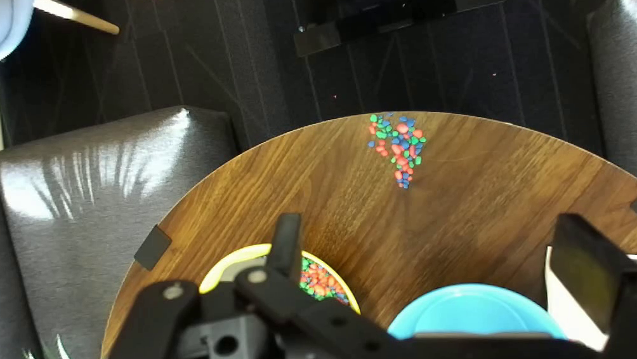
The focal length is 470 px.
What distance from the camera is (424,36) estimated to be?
1410mm

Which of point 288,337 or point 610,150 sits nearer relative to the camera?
point 288,337

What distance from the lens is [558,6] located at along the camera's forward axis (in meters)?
1.29

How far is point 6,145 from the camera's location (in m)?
1.91

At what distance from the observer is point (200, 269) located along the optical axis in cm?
53.9

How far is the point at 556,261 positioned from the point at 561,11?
1.39 m

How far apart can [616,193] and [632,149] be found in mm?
791

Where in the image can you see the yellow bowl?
(345, 289)

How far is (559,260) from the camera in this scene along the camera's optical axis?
0.501 ft

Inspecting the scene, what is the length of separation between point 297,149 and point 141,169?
0.91 meters

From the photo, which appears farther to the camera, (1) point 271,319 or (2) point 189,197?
(2) point 189,197

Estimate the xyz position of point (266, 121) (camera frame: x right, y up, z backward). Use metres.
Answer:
(-0.174, 0.196, -1.589)

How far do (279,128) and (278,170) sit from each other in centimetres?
109.4

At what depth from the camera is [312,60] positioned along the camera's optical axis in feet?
4.99

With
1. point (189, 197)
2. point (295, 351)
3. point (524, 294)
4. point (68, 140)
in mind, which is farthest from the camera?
point (68, 140)

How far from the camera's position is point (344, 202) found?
485mm

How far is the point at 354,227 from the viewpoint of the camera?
0.49 m

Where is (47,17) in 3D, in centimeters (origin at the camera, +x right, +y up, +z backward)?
(-101.3, 60.6, -179.6)
